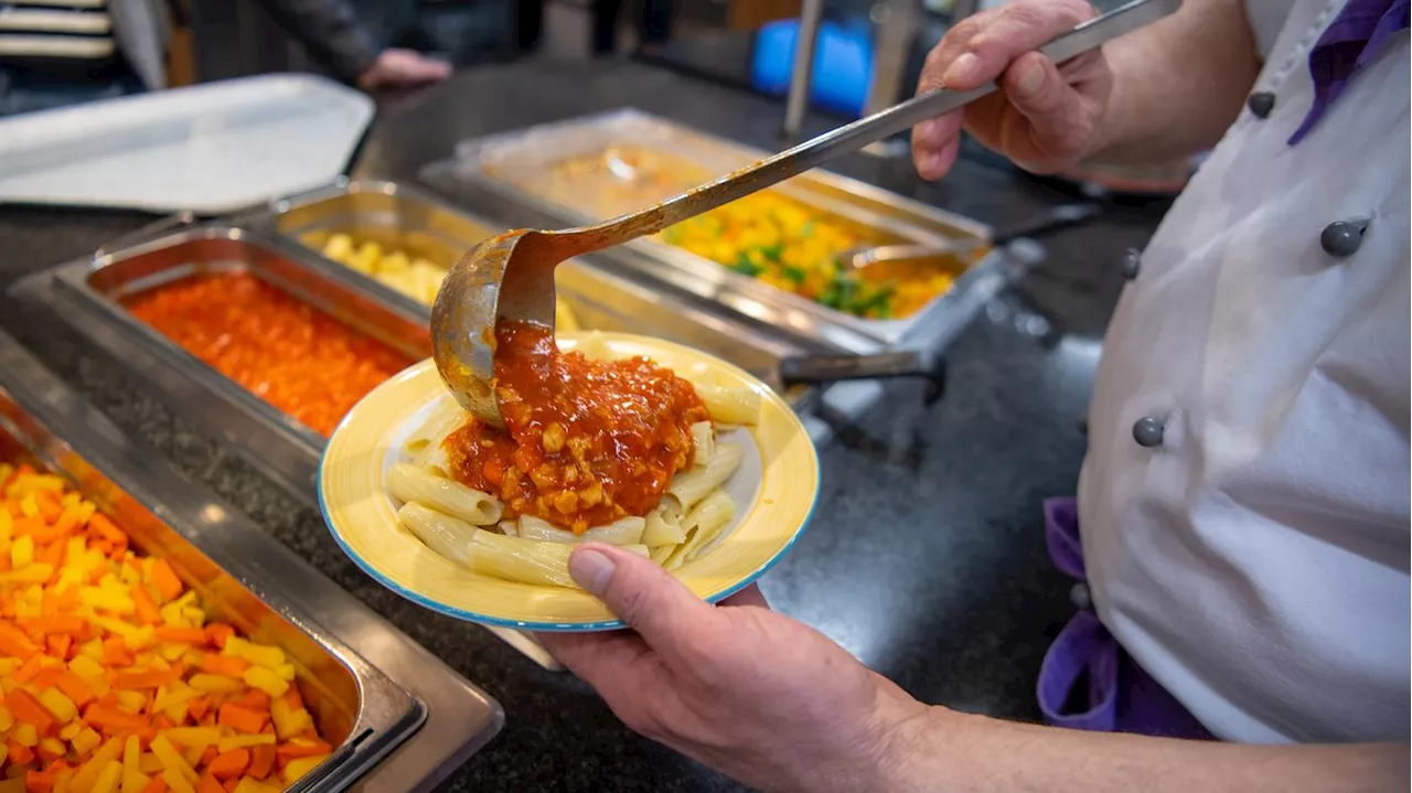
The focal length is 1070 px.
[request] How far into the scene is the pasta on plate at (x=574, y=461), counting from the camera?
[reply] 495 mm or so.
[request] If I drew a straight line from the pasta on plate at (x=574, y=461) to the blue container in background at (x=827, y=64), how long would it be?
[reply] 1055 mm
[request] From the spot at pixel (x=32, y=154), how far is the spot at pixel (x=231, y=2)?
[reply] The distance is about 955 mm.
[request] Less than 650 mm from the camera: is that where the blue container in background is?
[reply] No.
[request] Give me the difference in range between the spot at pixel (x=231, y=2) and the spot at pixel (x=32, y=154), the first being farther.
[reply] 825 mm, approximately.
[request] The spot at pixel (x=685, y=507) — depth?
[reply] Its depth is about 520 mm.
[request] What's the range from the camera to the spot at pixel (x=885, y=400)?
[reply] Somewhere near 785 mm.
